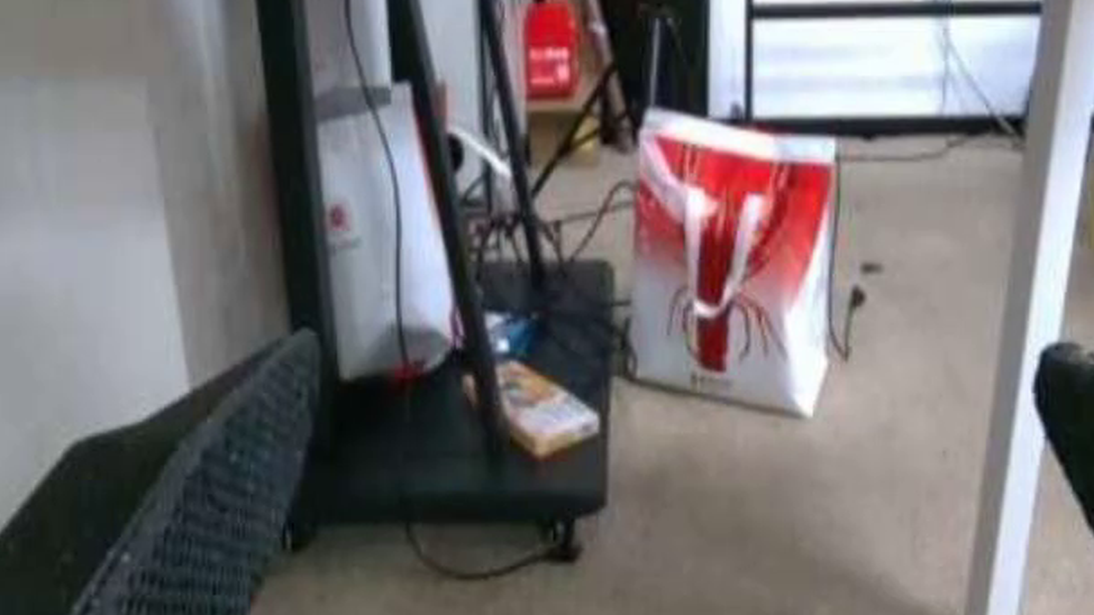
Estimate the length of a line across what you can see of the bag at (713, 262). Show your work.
Actual size: about 28.1 cm
Edge pixels: (635, 259), (830, 268)
Size in the image = sqrt((830 - 635)^2 + (268 - 259)^2) = 195 px
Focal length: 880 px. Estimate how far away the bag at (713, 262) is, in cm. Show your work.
Depth = focal length * actual size / size in the image = 880 * 28.1 / 195 = 126.8 cm
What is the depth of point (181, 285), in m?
0.87
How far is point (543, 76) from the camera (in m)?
2.48
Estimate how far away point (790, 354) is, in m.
1.25
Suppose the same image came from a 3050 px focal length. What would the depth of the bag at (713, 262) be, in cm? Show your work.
Depth = focal length * actual size / size in the image = 3050 * 28.1 / 195 = 439.5 cm
